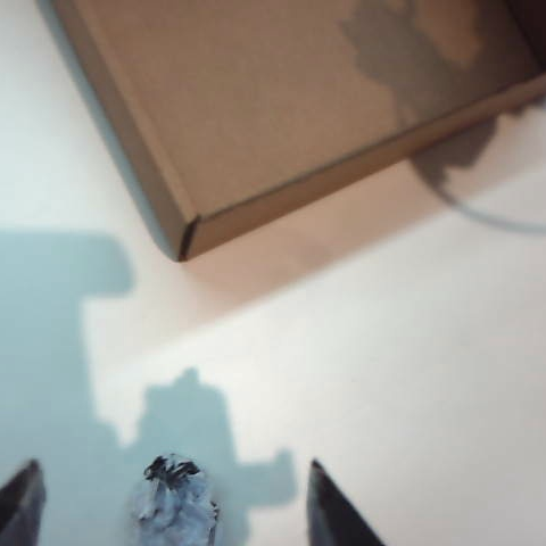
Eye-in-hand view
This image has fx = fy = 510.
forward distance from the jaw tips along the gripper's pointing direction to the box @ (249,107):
17 centimeters
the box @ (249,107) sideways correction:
2 centimeters to the right
